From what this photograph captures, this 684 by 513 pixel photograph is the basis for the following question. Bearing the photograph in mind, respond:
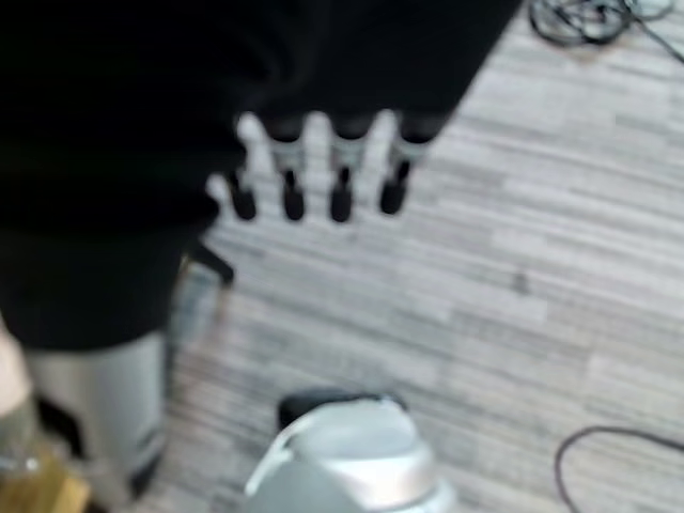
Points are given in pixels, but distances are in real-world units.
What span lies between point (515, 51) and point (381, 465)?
2.675 ft

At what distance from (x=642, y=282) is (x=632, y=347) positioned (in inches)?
4.25

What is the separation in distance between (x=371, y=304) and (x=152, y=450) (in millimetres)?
486

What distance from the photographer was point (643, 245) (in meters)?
0.547

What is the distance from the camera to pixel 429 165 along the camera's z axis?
2.039 feet

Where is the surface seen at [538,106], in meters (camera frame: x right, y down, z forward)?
(0.396, -0.312, 0.636)

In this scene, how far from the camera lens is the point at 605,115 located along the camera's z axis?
61.9 centimetres

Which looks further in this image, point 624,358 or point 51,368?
point 624,358

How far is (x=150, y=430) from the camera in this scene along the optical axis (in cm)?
8.5

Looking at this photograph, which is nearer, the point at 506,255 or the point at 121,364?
the point at 121,364

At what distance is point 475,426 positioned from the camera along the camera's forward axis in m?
0.496

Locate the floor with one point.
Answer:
(533, 278)

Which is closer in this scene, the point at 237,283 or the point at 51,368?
the point at 51,368

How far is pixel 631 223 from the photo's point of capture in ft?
1.832

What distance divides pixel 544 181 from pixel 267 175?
0.498 meters

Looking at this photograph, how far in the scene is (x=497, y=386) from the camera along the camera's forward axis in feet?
1.665

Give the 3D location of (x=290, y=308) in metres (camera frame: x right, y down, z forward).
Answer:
(-0.063, 0.062, 0.570)

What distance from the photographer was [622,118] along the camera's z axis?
614 millimetres
